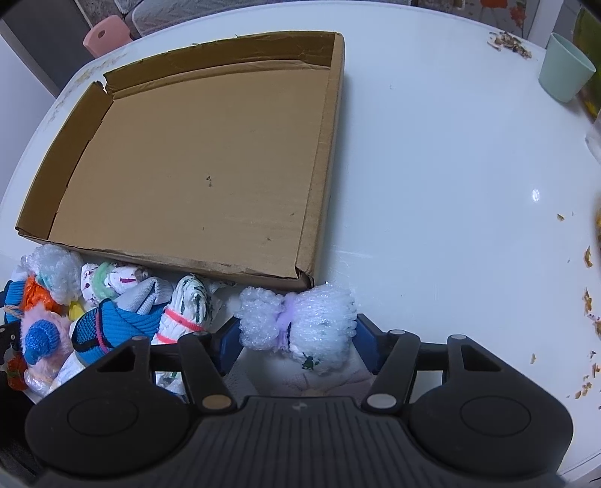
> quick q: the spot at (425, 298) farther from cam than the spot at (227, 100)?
no
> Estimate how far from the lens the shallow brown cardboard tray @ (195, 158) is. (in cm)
22.0
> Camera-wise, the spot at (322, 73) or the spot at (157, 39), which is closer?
spot at (322, 73)
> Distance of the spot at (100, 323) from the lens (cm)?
14.3
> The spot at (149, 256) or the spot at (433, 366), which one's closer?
spot at (433, 366)
